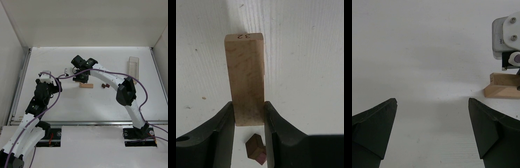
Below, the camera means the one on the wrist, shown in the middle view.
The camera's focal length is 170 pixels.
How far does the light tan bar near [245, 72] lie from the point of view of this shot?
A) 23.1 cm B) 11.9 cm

B) 11.9 cm

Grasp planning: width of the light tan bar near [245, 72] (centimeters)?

2.4 cm

